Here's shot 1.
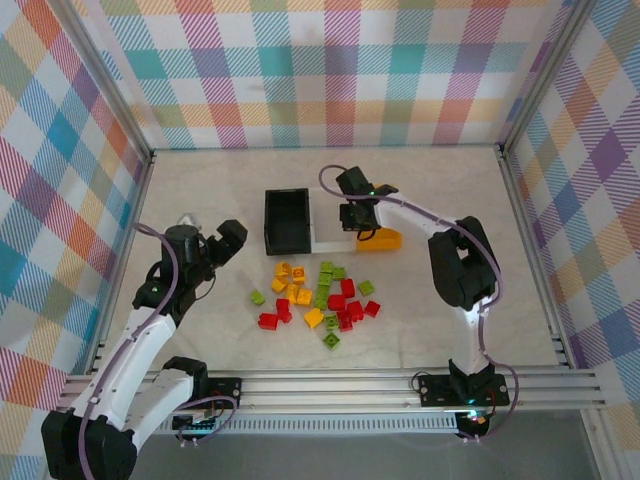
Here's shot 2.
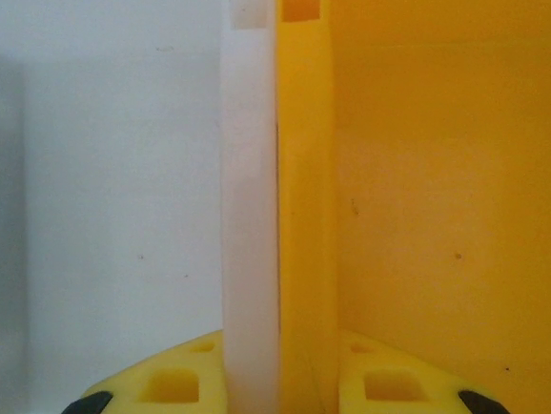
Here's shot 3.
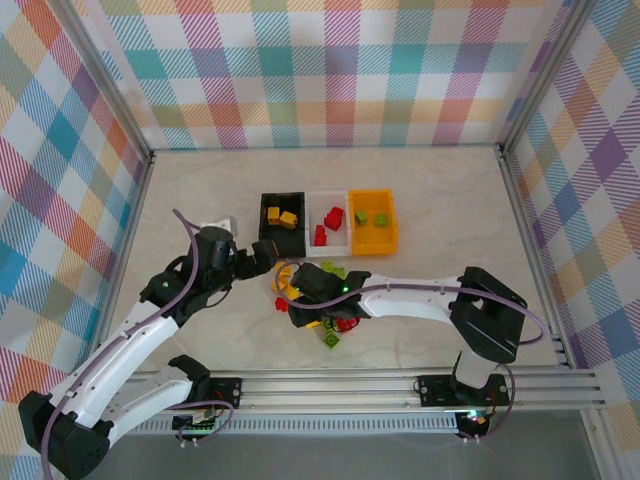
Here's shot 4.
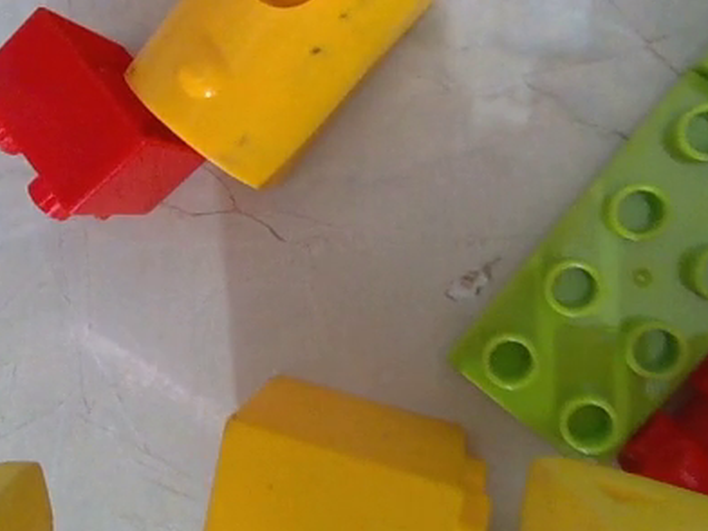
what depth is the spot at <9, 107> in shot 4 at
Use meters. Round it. Approximately 0.12 metres.
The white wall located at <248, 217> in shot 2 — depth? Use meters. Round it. About 0.07 metres.
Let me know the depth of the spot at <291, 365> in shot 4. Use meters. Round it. Approximately 0.14 metres.
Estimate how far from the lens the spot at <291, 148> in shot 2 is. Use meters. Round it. 0.07 metres.
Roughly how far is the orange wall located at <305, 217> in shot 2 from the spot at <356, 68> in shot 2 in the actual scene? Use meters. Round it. Estimated: 0.09 metres.
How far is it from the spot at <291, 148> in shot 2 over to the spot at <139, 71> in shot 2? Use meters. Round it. Roughly 0.11 metres in a straight line.
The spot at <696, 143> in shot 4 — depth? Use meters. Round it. It's 0.12 metres away.
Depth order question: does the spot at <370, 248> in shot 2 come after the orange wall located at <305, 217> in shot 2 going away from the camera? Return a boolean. true
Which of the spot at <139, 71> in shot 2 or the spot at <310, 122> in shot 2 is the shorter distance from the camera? The spot at <310, 122> in shot 2, it seems.
